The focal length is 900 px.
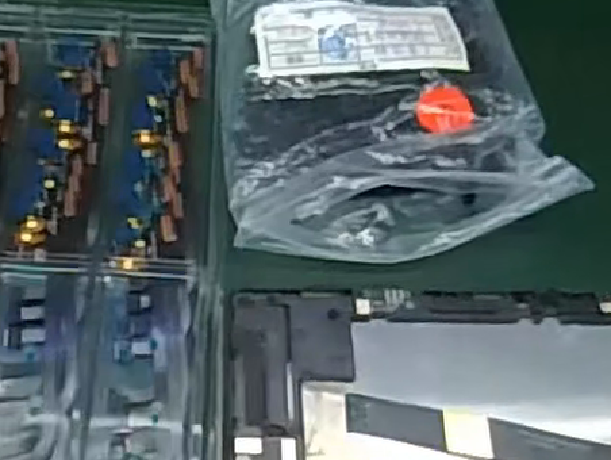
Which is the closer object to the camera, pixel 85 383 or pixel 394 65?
pixel 85 383

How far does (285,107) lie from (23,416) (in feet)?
0.555

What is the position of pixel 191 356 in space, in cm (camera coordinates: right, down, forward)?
(-4.3, 4.7, 34.3)

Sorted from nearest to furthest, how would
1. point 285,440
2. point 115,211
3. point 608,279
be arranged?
1. point 285,440
2. point 115,211
3. point 608,279

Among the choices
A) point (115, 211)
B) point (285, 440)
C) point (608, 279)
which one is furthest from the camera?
point (608, 279)

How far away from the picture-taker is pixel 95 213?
374 mm

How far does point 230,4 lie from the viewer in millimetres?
426

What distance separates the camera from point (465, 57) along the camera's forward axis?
418 mm

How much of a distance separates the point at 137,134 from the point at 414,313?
0.477ft

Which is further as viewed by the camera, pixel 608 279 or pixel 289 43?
pixel 608 279

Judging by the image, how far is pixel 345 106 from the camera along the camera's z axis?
16.11 inches

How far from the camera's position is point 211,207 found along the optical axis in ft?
1.235

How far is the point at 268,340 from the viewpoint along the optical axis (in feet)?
1.088

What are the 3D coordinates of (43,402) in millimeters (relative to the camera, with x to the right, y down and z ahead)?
(-96, 63, 331)

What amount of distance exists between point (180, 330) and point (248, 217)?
5.5 centimetres

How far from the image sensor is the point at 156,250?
0.368 meters

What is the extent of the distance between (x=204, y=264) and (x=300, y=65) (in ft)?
0.348

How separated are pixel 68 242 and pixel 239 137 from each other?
87mm

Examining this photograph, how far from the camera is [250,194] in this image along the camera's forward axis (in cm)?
37.9

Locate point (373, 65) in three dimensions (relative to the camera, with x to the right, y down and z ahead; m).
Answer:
(0.031, -0.075, 0.408)

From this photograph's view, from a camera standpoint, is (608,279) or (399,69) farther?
(608,279)

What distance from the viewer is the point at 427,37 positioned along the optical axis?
418 millimetres

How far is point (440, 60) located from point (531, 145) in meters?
0.057
